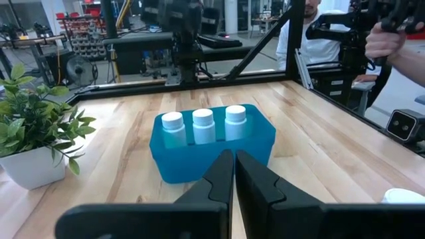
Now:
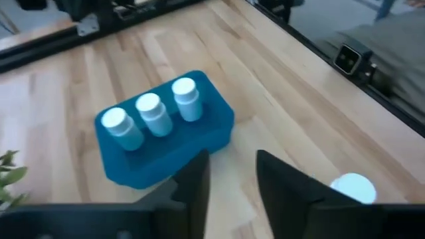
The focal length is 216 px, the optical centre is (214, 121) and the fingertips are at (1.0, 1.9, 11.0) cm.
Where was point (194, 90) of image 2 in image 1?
[244, 114]
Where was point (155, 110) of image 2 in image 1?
[207, 119]
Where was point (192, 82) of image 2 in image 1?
[244, 108]
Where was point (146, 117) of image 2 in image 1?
[197, 124]
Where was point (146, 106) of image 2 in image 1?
[201, 114]
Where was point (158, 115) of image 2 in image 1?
[207, 126]
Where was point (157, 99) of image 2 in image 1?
[211, 112]
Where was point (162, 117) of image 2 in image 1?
[209, 129]
